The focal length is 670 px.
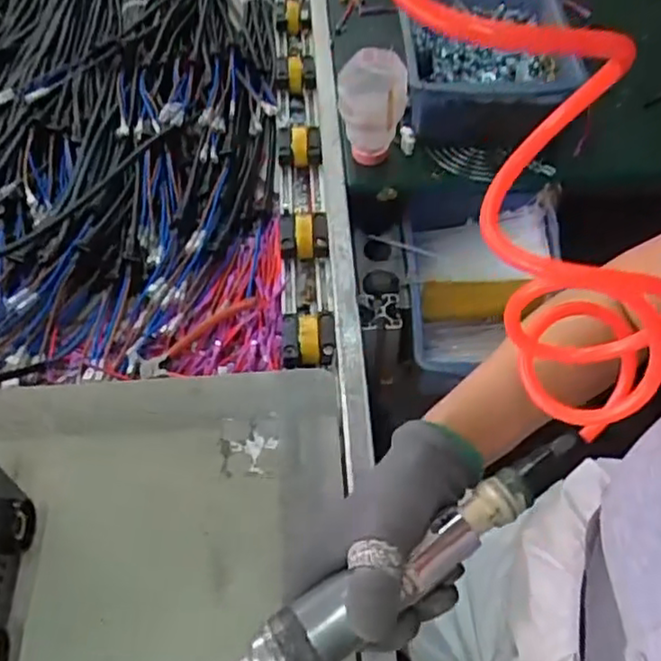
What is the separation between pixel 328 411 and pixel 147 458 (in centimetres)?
15.3

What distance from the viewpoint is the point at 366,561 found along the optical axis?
1.157 feet

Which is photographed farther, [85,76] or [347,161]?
[85,76]

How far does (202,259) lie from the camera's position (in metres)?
0.708

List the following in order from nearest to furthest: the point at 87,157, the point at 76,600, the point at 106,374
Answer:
the point at 76,600
the point at 106,374
the point at 87,157

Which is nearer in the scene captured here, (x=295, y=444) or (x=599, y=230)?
(x=295, y=444)

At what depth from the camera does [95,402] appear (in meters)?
0.566

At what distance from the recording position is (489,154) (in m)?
0.730

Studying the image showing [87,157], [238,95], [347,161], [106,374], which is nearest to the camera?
[106,374]

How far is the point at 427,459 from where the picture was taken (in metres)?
0.398

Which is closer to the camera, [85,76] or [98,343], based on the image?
[98,343]

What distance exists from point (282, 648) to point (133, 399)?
0.278 metres

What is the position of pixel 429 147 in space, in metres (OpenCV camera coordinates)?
(0.109, -0.203, 0.736)

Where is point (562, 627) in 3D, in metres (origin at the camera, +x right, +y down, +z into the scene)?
(0.160, 0.204, 0.458)

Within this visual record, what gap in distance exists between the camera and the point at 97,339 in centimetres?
68.9

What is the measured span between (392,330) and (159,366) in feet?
0.744

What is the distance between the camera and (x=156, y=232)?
752mm

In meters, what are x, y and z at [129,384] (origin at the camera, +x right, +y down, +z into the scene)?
(-0.175, 0.047, 0.579)

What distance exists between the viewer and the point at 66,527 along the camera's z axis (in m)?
0.516

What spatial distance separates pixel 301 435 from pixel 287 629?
200 millimetres

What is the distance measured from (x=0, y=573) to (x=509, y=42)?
1.480 ft

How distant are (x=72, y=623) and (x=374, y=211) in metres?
0.487

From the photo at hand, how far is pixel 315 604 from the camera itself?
14.93 inches
